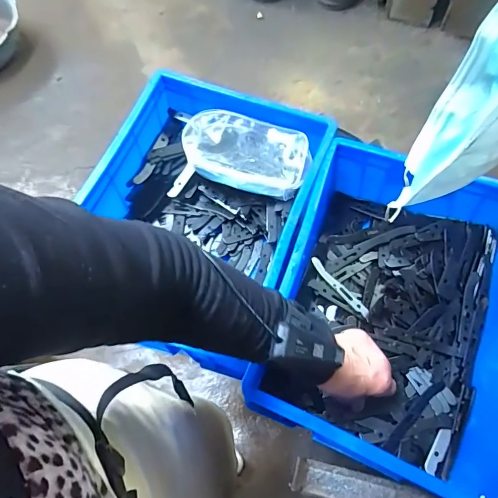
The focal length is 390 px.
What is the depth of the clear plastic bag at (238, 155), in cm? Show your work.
Edge pixels: (181, 135), (306, 171)
Real span ≈ 20.6 cm
Span in pixels = √((306 − 181)² + (171 − 135)²) = 130 px
Distance = focal length × real span / span in pixels = 390 × 20.6 / 130 = 61.8 cm
